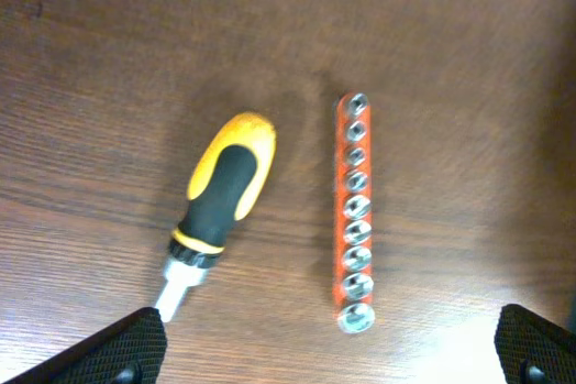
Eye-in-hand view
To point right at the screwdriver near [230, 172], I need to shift 4 cm left and 1 cm up.
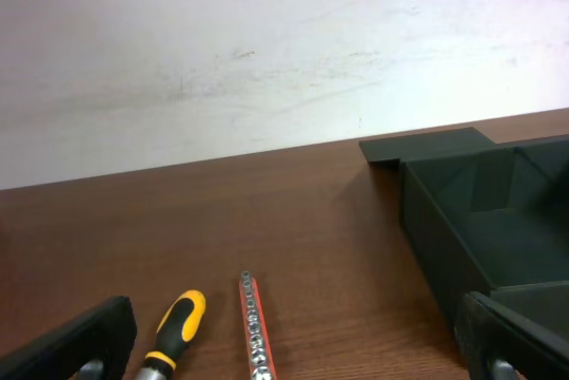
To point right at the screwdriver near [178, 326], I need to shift 9 cm left and 14 cm down.
